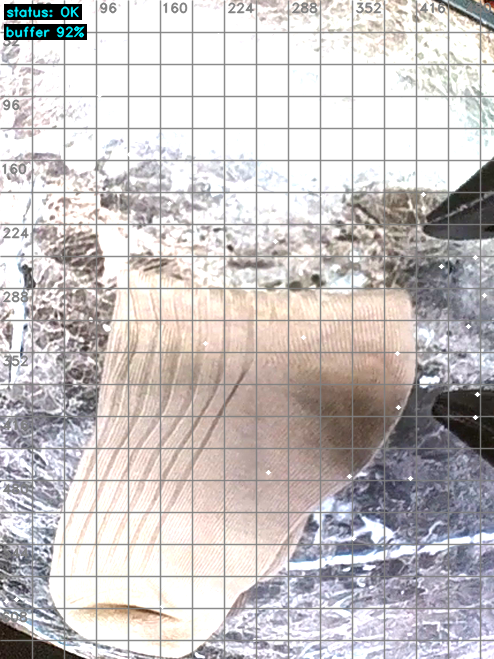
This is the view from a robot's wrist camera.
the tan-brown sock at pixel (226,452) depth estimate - 12.3cm.
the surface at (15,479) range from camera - 13.6cm.
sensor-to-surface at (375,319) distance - 11.5cm.
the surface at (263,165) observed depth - 11.3cm.
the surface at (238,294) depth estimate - 12.0cm.
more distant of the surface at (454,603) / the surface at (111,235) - The surface at (454,603).
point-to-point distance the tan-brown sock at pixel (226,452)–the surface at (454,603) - 16.3cm.
